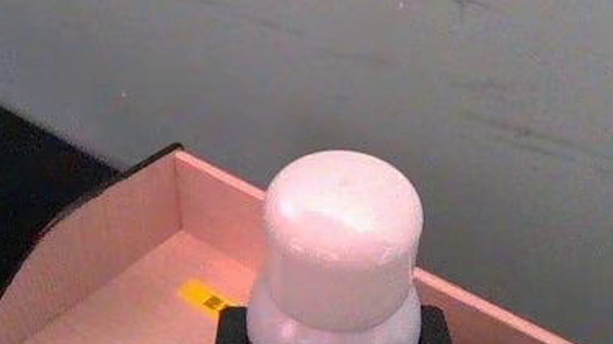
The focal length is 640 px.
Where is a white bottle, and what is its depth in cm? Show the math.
Position in the image: (335, 308)
Endpoints: (248, 310), (418, 313)
Size in the image = sqrt((418 - 248)**2 + (313 - 310)**2) = 170 px
Real size ~ 3.8 cm
Depth = focal length * real size / size in the image = 640 * 3.8 / 170 = 14.3 cm
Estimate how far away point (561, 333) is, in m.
0.362
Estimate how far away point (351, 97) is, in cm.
37.9
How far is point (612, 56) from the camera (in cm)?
27.9
